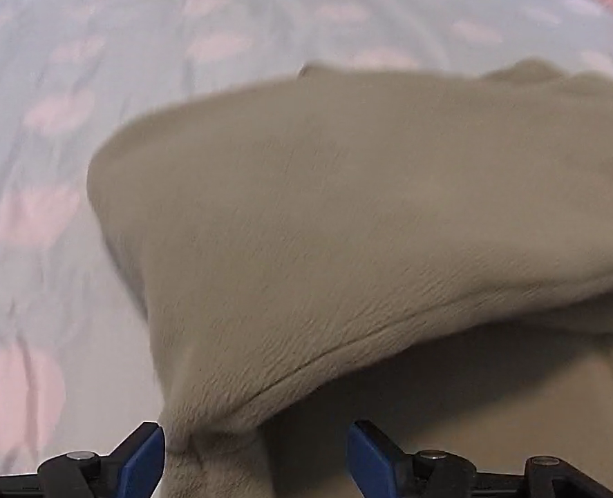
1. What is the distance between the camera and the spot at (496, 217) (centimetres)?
24.2
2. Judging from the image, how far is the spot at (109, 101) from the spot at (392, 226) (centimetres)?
34.4
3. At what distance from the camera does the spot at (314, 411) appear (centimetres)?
24.4
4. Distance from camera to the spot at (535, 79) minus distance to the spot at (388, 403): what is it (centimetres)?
14.4
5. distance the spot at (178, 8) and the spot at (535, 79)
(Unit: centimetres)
45.7
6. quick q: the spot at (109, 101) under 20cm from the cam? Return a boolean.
False
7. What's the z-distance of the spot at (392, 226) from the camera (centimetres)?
22.6
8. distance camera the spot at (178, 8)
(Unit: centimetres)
61.8
